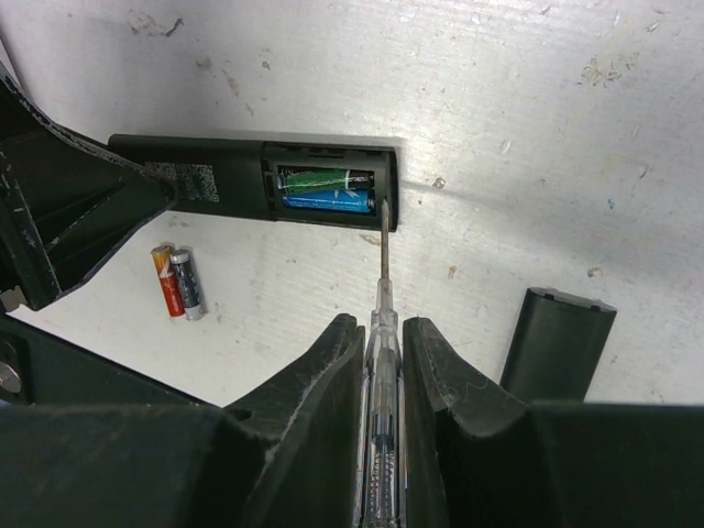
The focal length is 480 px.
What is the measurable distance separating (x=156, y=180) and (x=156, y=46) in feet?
0.214

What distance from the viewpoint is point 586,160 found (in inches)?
7.21

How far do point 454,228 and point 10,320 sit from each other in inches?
13.68

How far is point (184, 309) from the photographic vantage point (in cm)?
29.4

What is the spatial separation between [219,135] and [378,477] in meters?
0.192

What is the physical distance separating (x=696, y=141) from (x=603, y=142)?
0.032 metres

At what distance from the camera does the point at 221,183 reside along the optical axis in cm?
23.6

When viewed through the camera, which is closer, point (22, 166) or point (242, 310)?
point (22, 166)

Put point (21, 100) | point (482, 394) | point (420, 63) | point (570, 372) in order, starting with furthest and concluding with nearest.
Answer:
1. point (570, 372)
2. point (420, 63)
3. point (21, 100)
4. point (482, 394)

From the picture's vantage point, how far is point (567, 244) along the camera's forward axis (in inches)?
7.86

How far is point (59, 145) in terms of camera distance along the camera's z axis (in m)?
0.179

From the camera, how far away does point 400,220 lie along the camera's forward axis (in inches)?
8.84

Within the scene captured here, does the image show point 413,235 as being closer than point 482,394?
No

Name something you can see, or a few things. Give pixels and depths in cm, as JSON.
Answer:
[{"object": "blue battery", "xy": [327, 201], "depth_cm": 22.2}]

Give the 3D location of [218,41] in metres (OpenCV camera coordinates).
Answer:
(-0.061, -0.102, 0.223)

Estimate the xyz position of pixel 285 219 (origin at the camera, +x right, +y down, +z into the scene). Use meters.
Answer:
(-0.032, -0.022, 0.236)

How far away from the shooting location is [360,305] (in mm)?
254

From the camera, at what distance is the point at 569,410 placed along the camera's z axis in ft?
0.103
